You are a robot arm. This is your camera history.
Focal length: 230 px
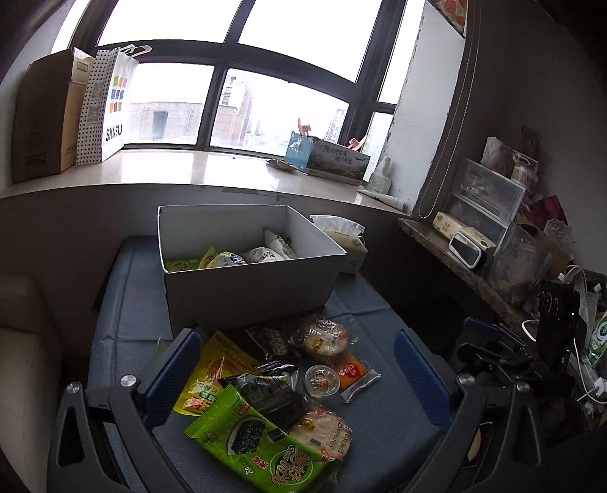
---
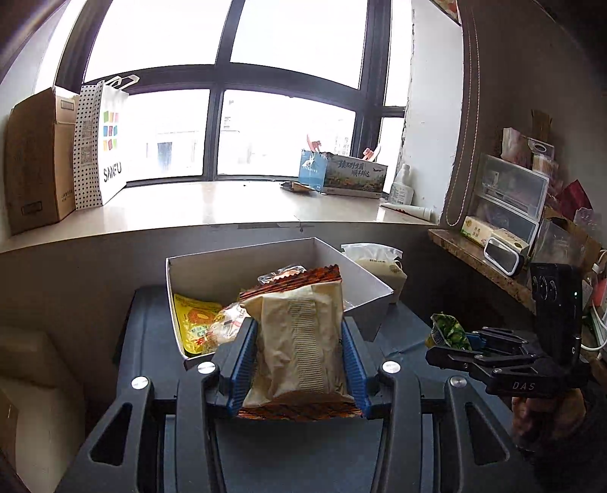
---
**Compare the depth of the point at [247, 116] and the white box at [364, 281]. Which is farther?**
The point at [247, 116].

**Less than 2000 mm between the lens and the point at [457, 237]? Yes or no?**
Yes.

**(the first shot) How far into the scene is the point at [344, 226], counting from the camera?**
537 mm.

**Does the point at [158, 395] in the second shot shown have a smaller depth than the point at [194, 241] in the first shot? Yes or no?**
Yes.

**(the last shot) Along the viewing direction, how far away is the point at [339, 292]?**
127 mm.

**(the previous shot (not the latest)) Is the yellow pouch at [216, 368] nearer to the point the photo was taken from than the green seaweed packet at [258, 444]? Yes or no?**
No.

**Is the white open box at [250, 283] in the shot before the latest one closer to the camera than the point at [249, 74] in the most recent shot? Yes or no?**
Yes.

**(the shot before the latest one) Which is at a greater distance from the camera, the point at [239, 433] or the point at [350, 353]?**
The point at [350, 353].

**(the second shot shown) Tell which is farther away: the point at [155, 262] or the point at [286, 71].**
The point at [286, 71].

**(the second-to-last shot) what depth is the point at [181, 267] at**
403 mm.

